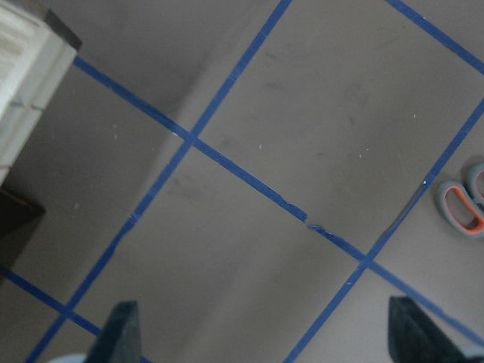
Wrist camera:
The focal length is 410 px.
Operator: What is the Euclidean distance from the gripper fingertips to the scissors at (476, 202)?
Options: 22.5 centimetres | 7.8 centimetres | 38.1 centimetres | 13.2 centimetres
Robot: 38.1 centimetres
